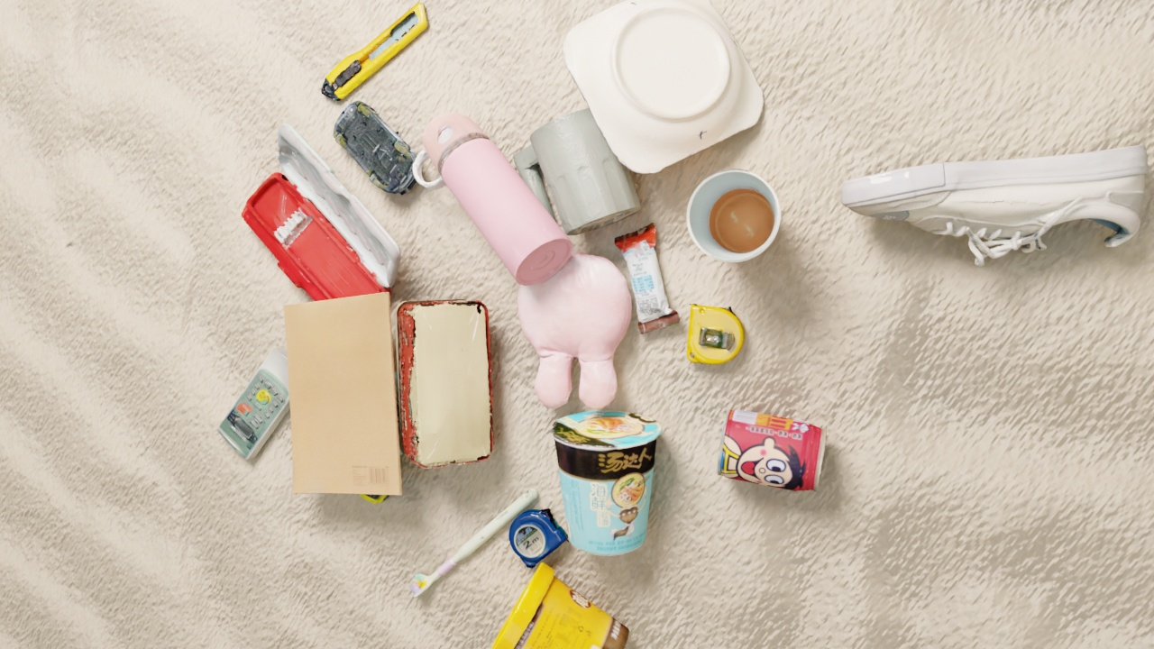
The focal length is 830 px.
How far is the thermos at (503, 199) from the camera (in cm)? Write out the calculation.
Opposite edges: (431, 121), (557, 273)
Physical size across the line of sight ≈ 19.7 cm
Size in the image = √((557 - 431)² + (273 - 121)²) = 197 px
Distance = focal length × physical size / size in the image = 830 × 19.7 / 197 = 83.0 cm
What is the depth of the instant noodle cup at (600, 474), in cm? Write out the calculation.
Opposite edges: (606, 410), (606, 555)
Physical size across the line of sight ≈ 14.4 cm
Size in the image = 555 - 410 = 145 px
Distance = focal length × physical size / size in the image = 830 × 14.4 / 145 = 82.4 cm
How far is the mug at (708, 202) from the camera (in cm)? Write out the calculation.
Opposite edges: (686, 216), (781, 216)
Physical size across the line of sight ≈ 8.6 cm
Size in the image = 781 - 686 = 95 px
Distance = focal length × physical size / size in the image = 830 × 8.6 / 95 = 75.1 cm
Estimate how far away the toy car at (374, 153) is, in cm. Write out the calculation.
Opposite edges: (342, 111), (414, 186)
Physical size across the line of sight ≈ 11.3 cm
Size in the image = √((414 - 342)² + (186 - 111)²) = 104 px
Distance = focal length × physical size / size in the image = 830 × 11.3 / 104 = 90.2 cm
